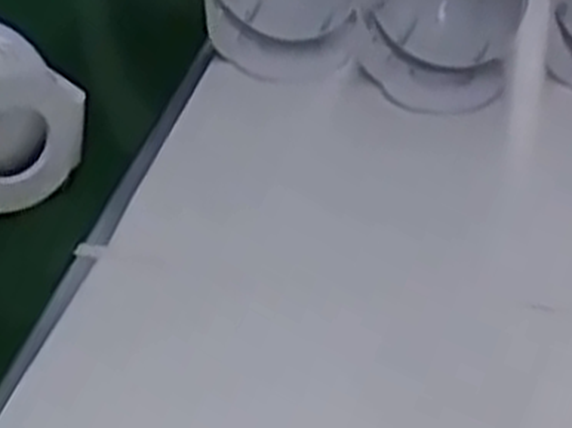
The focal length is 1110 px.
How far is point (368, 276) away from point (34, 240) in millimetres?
233

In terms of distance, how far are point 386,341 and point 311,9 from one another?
289 mm

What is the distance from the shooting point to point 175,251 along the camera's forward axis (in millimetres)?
684

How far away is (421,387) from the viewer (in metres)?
0.653

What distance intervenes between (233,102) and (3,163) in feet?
0.518

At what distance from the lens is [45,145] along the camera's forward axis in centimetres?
67.1

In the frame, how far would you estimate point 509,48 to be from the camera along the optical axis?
2.403 ft

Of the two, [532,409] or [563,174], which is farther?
[563,174]

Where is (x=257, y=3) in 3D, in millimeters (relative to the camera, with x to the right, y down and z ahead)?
(-21, -158, 834)

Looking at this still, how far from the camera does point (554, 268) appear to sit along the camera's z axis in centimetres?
70.9

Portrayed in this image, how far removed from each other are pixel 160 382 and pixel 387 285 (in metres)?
0.163

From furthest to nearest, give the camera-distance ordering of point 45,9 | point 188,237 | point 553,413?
point 45,9
point 188,237
point 553,413

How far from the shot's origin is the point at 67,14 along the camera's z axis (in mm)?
1613

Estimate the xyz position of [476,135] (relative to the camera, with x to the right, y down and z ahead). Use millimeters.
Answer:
(125, -52, 724)

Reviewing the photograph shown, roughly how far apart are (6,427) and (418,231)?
0.288m

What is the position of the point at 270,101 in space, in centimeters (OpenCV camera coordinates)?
(-1.0, -7.6, 75.0)

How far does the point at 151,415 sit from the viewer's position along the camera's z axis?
27.97 inches

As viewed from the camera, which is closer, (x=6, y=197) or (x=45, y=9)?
(x=6, y=197)

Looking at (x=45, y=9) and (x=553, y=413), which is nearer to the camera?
(x=553, y=413)

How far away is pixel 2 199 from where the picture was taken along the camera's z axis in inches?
26.02

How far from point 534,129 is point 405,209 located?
0.102 metres

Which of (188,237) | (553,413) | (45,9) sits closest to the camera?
(553,413)

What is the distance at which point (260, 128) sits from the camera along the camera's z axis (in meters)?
0.735
